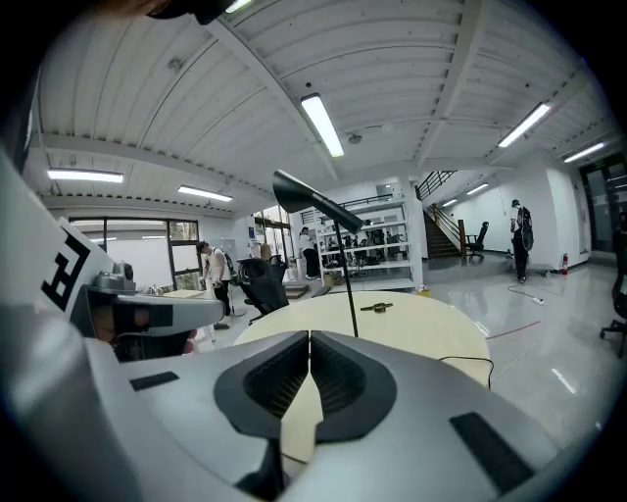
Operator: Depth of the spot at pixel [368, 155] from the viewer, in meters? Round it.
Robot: around 2.73 meters
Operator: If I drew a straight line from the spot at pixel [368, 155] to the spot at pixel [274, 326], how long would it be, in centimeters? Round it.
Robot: around 355 centimeters
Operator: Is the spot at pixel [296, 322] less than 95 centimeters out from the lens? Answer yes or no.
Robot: yes
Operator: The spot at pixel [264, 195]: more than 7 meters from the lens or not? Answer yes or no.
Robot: no
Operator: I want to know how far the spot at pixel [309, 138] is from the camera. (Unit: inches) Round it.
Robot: around 73 inches
